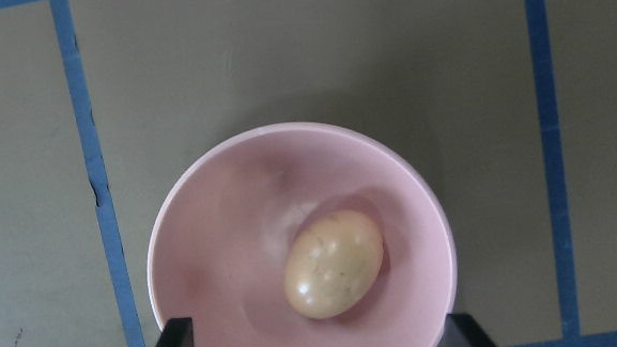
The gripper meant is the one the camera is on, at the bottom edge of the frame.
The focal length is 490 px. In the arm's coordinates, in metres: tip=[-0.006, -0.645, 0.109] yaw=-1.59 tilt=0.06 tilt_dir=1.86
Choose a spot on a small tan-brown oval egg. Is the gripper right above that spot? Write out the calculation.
Small tan-brown oval egg: pixel (335, 256)
Going straight down, the gripper lands at: (313, 259)
Offset right in the image ≈ 0.010 m
Offset up in the image ≈ 0.001 m
Image right, in the arm's axes = (cos(yaw), sin(yaw)) = (cos(-1.59), sin(-1.59)) = (-0.019, -1.000)
Image up, in the arm's axes = (-sin(yaw), cos(yaw)) = (1.000, -0.019)
Move = offset right · image right + offset up · image up = 0.010 · (-0.019, -1.000) + 0.001 · (1.000, -0.019) = (0.001, -0.010) m
Goal = tip + move = (-0.006, -0.645) + (0.001, -0.010) = (-0.005, -0.655) m
Length of the move = √(0.001² + (-0.010)²) = 0.010 m
Lined up (within 0.02 m)? 0.010 < 0.02, so yes
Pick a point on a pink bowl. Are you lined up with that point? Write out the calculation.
Pink bowl: pixel (230, 219)
Going straight down, the gripper lands at: (313, 259)
Offset right in the image ≈ -0.041 m
Offset up in the image ≈ 0.015 m
Image right, in the arm's axes = (cos(yaw), sin(yaw)) = (cos(-1.59), sin(-1.59)) = (-0.019, -1.000)
Image up, in the arm's axes = (-sin(yaw), cos(yaw)) = (1.000, -0.019)
Move = offset right · image right + offset up · image up = -0.041 · (-0.019, -1.000) + 0.015 · (1.000, -0.019) = (0.016, 0.041) m
Goal = tip + move = (-0.006, -0.645) + (0.016, 0.041) = (0.010, -0.604) m
Length of the move = √(0.016² + 0.041²) = 0.044 m
Lined up (within 0.02 m)? 0.044 ≥ 0.02, so no
